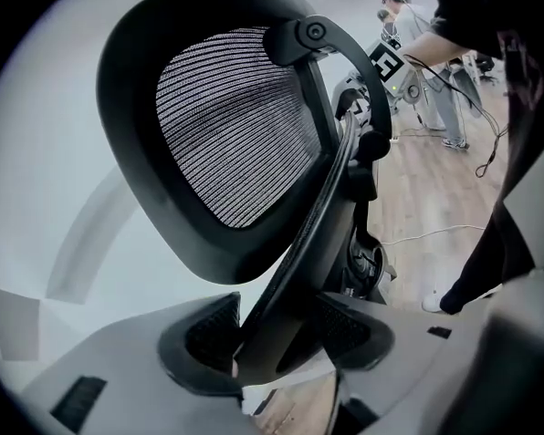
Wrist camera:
### Let me know the depth of the spot at (395, 159).
A. 56.0 centimeters
B. 127.1 centimeters
C. 84.3 centimeters
D. 37.1 centimeters
B

### Let me know the depth of the spot at (397, 229).
A. 86.4 centimeters
B. 57.6 centimeters
A

### Let me know the depth of the spot at (399, 172).
A. 114.1 centimeters
B. 60.5 centimeters
A

